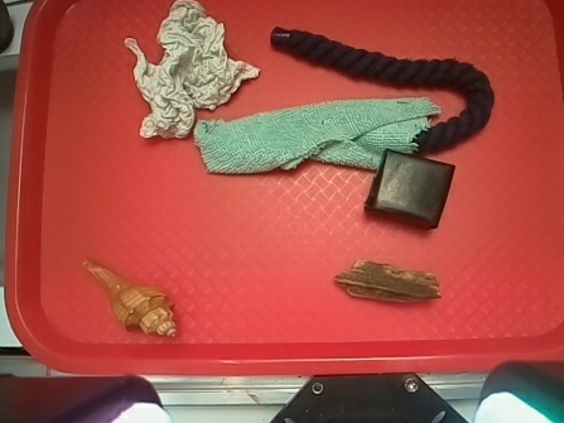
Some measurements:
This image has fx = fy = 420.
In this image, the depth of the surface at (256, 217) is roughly 278 mm.
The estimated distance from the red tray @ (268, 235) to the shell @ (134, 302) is 92 mm.
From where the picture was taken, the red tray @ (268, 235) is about 276 mm away.
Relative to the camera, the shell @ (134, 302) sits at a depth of 251 mm.
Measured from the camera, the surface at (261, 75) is 293 mm away.
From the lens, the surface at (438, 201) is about 250 mm away.
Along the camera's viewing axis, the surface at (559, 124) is 271 mm out.
